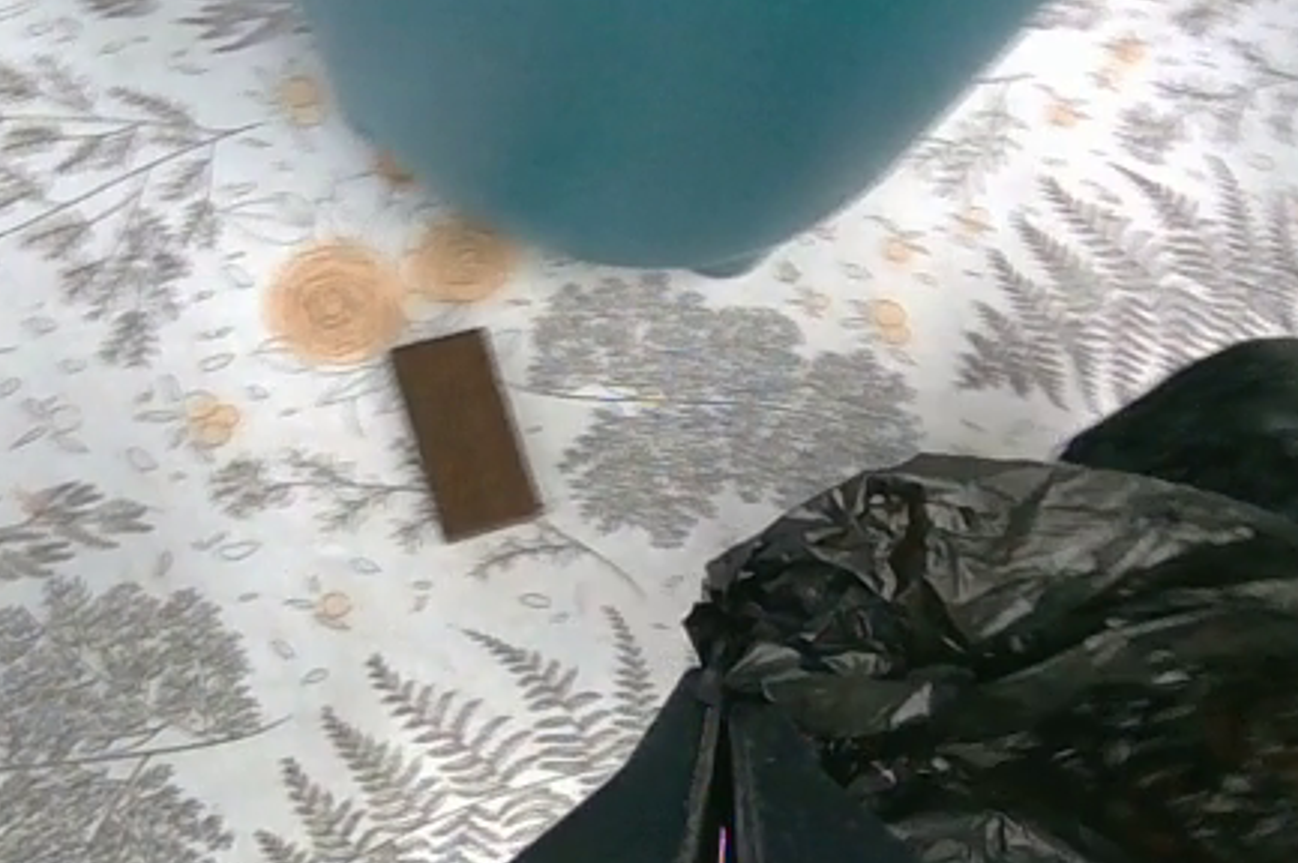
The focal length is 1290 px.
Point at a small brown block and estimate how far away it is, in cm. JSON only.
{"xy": [460, 427], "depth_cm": 38.4}
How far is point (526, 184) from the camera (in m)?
0.33
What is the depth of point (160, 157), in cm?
39.2
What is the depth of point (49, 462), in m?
0.37
